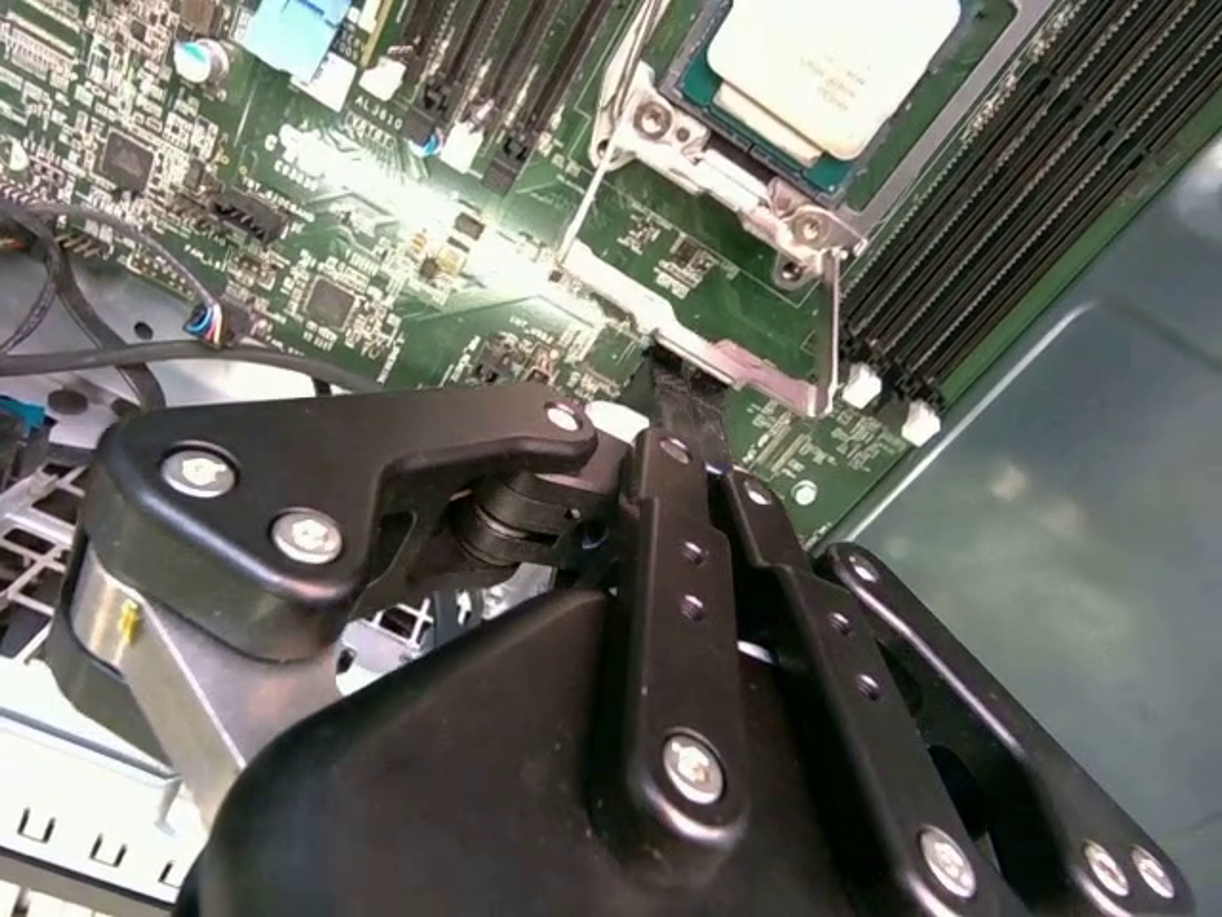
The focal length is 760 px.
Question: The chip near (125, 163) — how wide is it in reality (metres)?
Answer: 0.012 metres.

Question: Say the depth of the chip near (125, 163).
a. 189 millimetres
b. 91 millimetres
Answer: a

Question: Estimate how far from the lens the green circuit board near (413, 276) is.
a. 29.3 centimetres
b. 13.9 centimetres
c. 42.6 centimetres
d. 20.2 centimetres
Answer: d

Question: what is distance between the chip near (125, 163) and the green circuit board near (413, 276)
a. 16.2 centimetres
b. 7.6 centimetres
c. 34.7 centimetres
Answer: b

